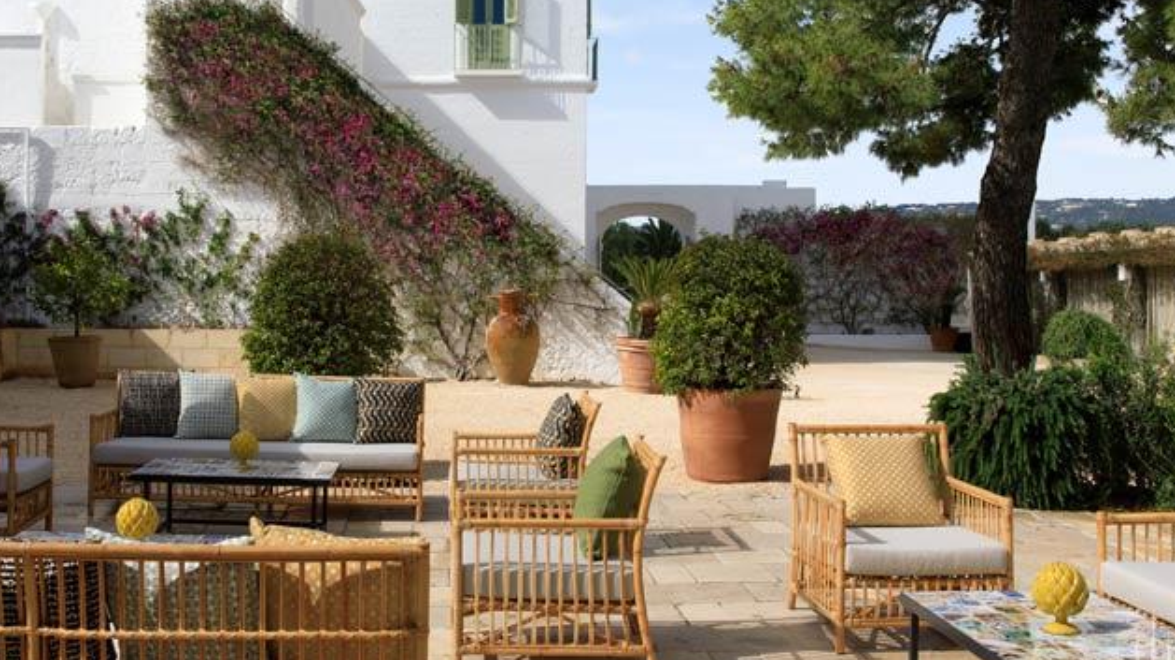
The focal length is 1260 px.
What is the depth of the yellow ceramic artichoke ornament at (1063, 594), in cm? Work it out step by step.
Edge pixels: (1060, 561), (1060, 635)
True size: about 21.6 cm
Size in the image = 635 - 561 = 74 px
Depth = focal length * true size / size in the image = 1260 * 21.6 / 74 = 367.8 cm
